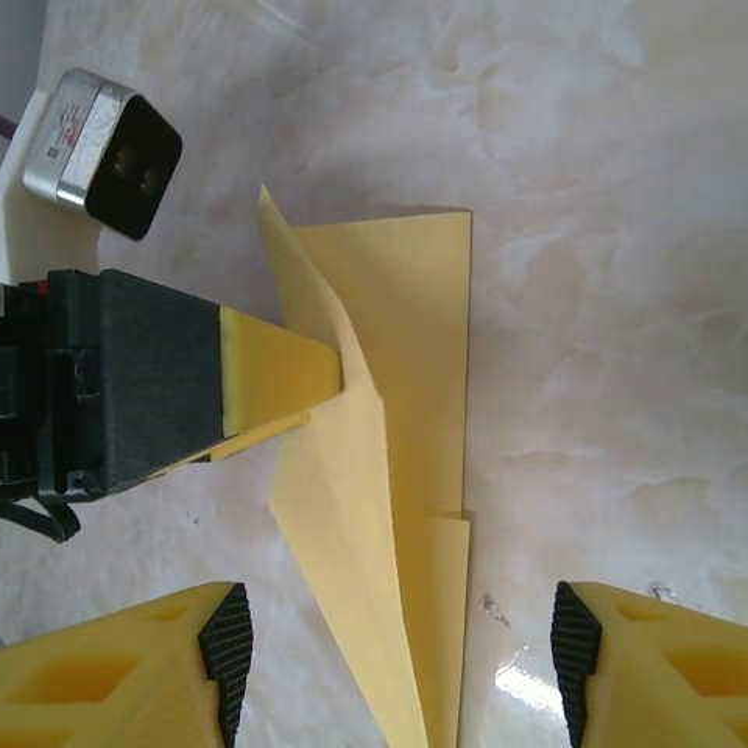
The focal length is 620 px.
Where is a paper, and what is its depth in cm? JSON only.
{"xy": [365, 502], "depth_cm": 20.4}
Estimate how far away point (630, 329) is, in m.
0.162
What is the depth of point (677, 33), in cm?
16.1
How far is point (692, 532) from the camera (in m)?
0.146
